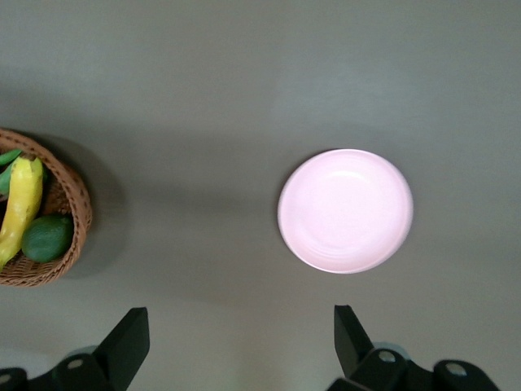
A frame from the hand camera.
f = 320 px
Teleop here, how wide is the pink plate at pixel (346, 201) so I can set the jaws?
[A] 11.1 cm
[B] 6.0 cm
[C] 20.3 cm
C
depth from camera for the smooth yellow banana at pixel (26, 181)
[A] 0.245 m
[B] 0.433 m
B
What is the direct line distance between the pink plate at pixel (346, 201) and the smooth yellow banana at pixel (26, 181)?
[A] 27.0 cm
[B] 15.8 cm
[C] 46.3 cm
C
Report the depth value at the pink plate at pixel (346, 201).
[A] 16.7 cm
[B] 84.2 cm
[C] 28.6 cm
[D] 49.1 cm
D
